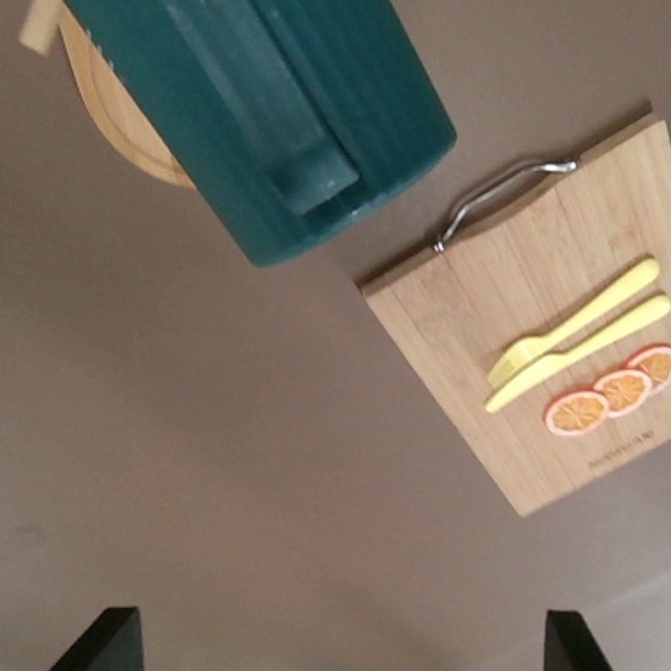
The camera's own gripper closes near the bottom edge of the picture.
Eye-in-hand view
Input: need to line up on the cutting board near (x=515, y=273), how much each way
Use cm. Format: JSON Positive means right and up.
Output: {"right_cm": 10.6, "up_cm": 11.9}
Input: How far forward along the tool axis does the cutting board near (x=515, y=273) sit relative to the gripper's fingertips? Use cm. Format: JSON
Output: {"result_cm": 35.8}
